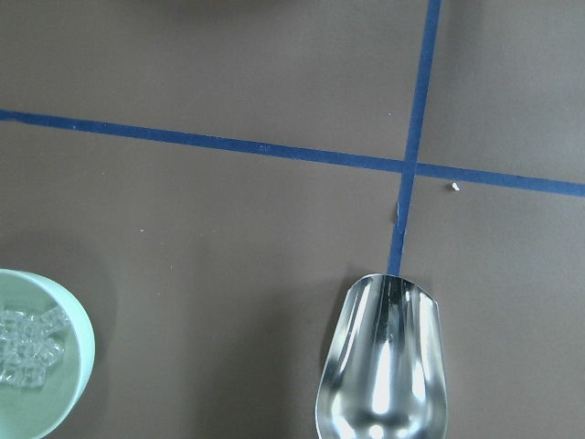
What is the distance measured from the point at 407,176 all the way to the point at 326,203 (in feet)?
0.227

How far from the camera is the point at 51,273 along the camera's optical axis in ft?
1.213

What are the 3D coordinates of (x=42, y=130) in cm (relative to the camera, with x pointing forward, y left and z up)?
(36.9, 22.0, 7.7)

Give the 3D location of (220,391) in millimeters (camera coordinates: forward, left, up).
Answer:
(358, 62, -147)

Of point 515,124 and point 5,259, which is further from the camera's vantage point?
point 5,259

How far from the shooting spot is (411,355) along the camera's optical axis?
32.6 cm

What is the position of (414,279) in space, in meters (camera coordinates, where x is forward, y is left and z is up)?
(0.346, -0.099, -0.050)

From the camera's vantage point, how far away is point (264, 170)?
0.354 meters

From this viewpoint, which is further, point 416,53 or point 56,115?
point 56,115

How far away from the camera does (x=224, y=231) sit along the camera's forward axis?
357 millimetres

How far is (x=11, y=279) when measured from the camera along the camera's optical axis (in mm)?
349

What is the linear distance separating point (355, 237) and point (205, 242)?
0.126 metres

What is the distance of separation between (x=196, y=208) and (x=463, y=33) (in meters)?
0.262

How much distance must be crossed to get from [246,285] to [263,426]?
12.0 centimetres

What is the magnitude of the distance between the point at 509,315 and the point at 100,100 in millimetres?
386

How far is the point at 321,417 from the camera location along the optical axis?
320 mm

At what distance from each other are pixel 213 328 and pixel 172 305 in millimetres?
40

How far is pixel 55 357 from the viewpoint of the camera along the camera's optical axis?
0.360 metres

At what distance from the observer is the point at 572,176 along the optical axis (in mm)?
335

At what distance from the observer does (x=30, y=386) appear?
1.183ft
